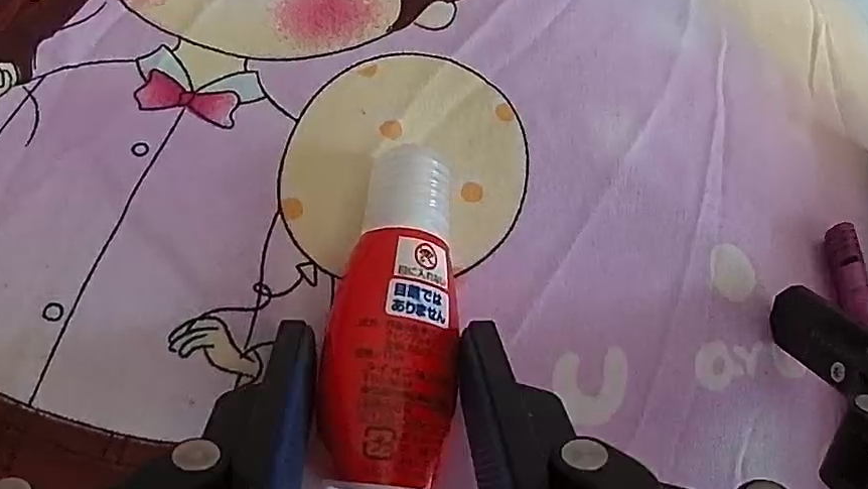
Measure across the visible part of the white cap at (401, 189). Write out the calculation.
Physical span ≈ 1.8 cm
Edges: (370, 184), (450, 198)
Span in the image = √((450 - 370)² + (198 - 184)²) = 81 px
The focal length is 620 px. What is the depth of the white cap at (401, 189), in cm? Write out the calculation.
Distance from the camera = focal length × physical span / span in the image = 620 × 1.8 / 81 = 13.8 cm
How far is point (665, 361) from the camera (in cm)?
14.0
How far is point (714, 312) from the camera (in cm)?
15.0
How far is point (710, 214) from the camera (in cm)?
16.4
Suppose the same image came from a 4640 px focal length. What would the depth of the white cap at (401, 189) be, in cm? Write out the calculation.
Distance from the camera = focal length × physical span / span in the image = 4640 × 1.8 / 81 = 103.1 cm
